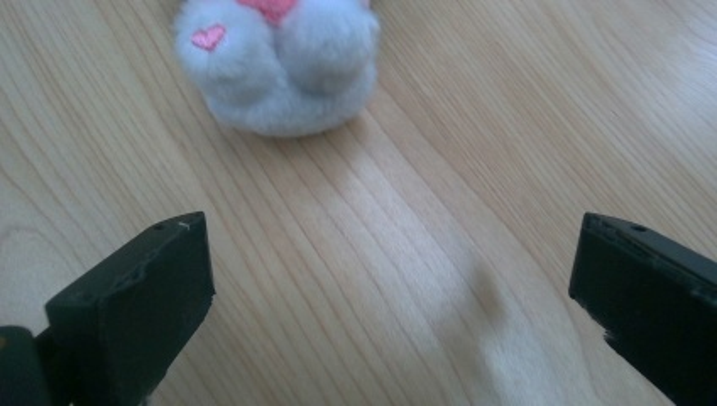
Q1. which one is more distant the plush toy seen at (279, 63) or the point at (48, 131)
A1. The point at (48, 131).

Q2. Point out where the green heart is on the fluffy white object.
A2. The heart on the fluffy white object is pink, not green, and it is on the object's left side in the photo.

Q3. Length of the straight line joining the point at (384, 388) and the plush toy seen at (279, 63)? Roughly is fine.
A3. 10 cm.

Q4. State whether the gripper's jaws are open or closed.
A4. Open

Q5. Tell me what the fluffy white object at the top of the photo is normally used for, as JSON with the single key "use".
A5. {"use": "playing, cuddling or decoration"}

